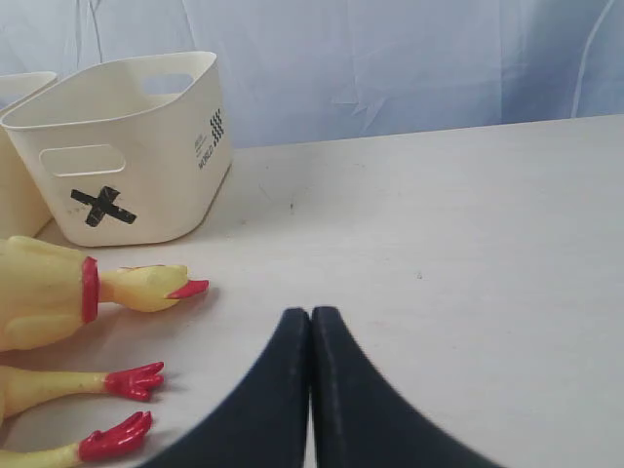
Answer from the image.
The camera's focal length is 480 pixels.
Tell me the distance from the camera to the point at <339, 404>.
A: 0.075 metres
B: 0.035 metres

A

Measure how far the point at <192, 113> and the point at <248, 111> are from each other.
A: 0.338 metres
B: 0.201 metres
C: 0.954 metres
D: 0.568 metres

A

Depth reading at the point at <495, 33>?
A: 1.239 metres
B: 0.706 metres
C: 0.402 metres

B

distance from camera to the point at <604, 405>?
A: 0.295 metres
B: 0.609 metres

A

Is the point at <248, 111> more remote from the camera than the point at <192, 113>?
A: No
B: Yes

B

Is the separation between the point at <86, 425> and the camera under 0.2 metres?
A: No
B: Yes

A

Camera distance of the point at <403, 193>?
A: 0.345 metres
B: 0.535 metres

B

